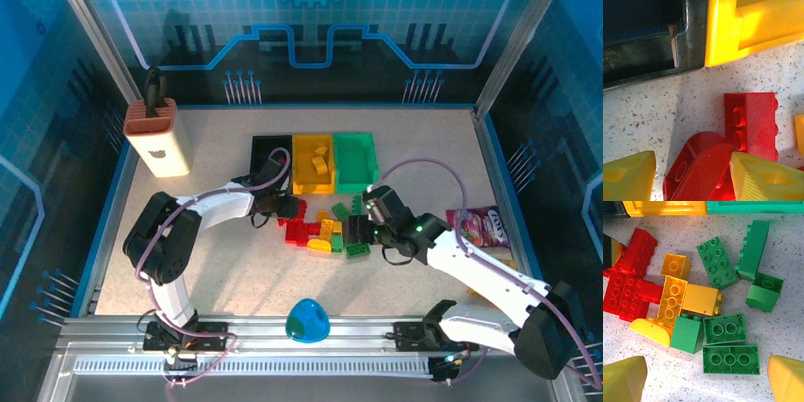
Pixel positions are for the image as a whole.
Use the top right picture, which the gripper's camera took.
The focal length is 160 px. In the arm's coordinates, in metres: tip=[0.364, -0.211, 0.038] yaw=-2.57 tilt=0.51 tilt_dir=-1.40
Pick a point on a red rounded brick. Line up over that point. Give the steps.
Red rounded brick: pixel (696, 165)
Going straight down, the gripper lands at: (692, 160)
Error right in the image ~ 0.002 m
Error up in the image ~ -0.001 m
Image right, in the arm's axes = (cos(yaw), sin(yaw)) = (cos(-2.57), sin(-2.57)) = (-0.841, -0.541)
Image up, in the arm's axes = (-sin(yaw), cos(yaw)) = (0.541, -0.841)
Move = error right * image right + error up * image up = 0.002 * (-0.841, -0.541) + (-0.001) * (0.541, -0.841) = (-0.002, 0.000) m
New position = tip + move = (0.364, -0.211) + (-0.002, 0.000) = (0.362, -0.211) m
Distance to move = sqrt((-0.002)**2 + 0.000**2) = 0.002 m
Lined up before the move (within 0.02 m)? 0.002 < 0.02, so yes
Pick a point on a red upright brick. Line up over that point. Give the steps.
Red upright brick: pixel (753, 125)
Going straight down, the gripper lands at: (692, 160)
Error right in the image ~ 0.035 m
Error up in the image ~ 0.019 m
Image right, in the arm's axes = (cos(yaw), sin(yaw)) = (cos(-2.57), sin(-2.57)) = (-0.841, -0.541)
Image up, in the arm's axes = (-sin(yaw), cos(yaw)) = (0.541, -0.841)
Move = error right * image right + error up * image up = 0.035 * (-0.841, -0.541) + 0.019 * (0.541, -0.841) = (-0.019, -0.035) m
New position = tip + move = (0.364, -0.211) + (-0.019, -0.035) = (0.345, -0.246) m
Distance to move = sqrt((-0.019)**2 + (-0.035)**2) = 0.040 m
Lined up before the move (within 0.02 m)? 0.040 >= 0.02, so no
